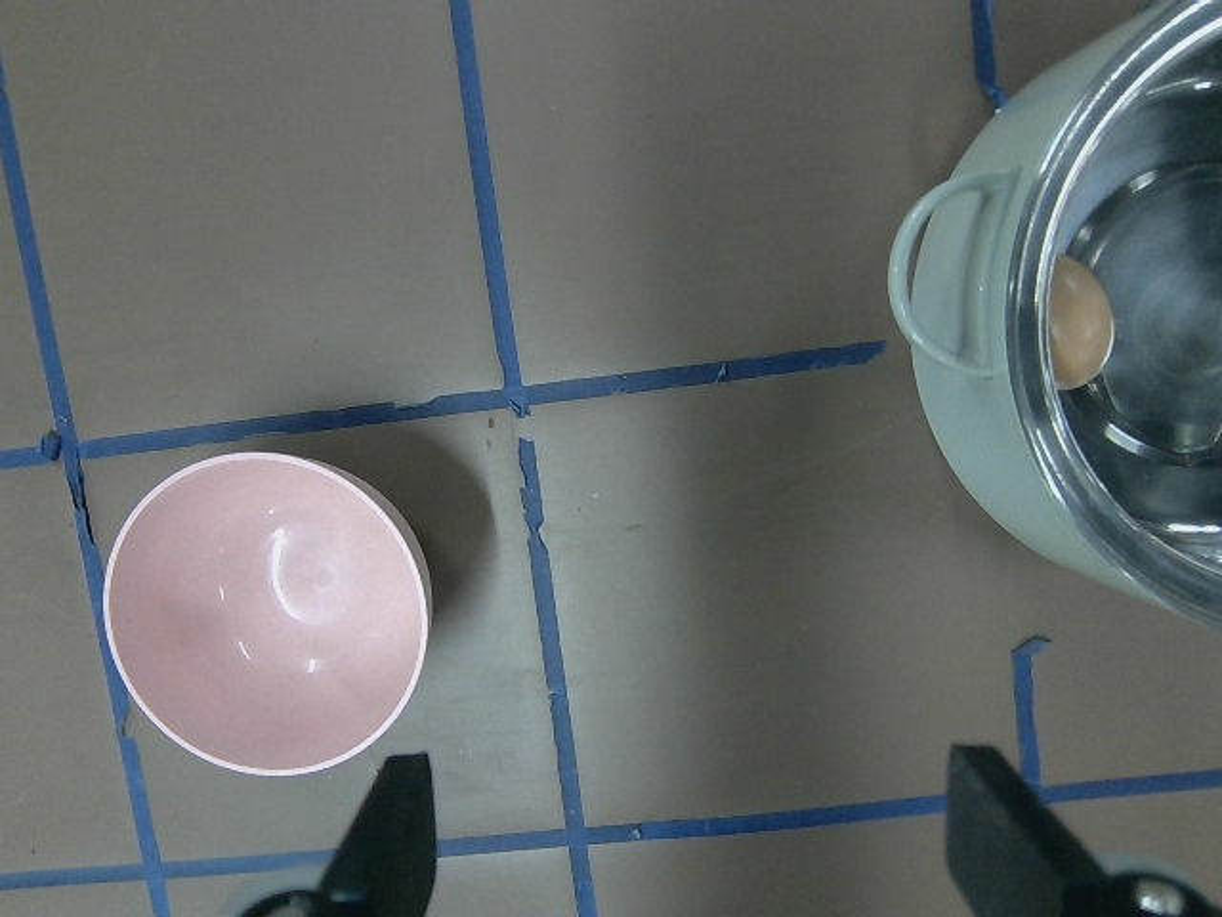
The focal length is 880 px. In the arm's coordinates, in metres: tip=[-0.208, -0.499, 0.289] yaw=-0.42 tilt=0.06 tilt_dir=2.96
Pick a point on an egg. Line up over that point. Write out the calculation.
Egg: pixel (1079, 310)
Going straight down, the gripper lands at: (673, 506)
Offset right in the picture ≈ 0.162 m
Offset up in the picture ≈ 0.092 m
Picture right, in the arm's axes = (cos(yaw), sin(yaw)) = (cos(-0.42), sin(-0.42)) = (0.913, -0.408)
Picture up, in the arm's axes = (-sin(yaw), cos(yaw)) = (0.408, 0.913)
Move = offset right × picture right + offset up × picture up = 0.162 × (0.913, -0.408) + 0.092 × (0.408, 0.913) = (0.185, 0.018) m
Goal = tip + move = (-0.208, -0.499) + (0.185, 0.018) = (-0.023, -0.481) m
Distance to move = √(0.185² + 0.018²) = 0.186 m
Lined up to begin with (within 0.02 m)? 0.186 ≥ 0.02, so no
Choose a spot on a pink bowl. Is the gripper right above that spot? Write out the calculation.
Pink bowl: pixel (270, 577)
Going straight down, the gripper lands at: (673, 506)
Offset right in the picture ≈ -0.208 m
Offset up in the picture ≈ -0.036 m
Picture right, in the arm's axes = (cos(yaw), sin(yaw)) = (cos(-0.42), sin(-0.42)) = (0.913, -0.408)
Picture up, in the arm's axes = (-sin(yaw), cos(yaw)) = (0.408, 0.913)
Move = offset right × picture right + offset up × picture up = -0.208 × (0.913, -0.408) + (-0.036) × (0.408, 0.913) = (-0.205, 0.052) m
Goal = tip + move = (-0.208, -0.499) + (-0.205, 0.052) = (-0.413, -0.447) m
Distance to move = √((-0.205)² + 0.052²) = 0.211 m
Lined up (within 0.02 m)? 0.211 ≥ 0.02, so no
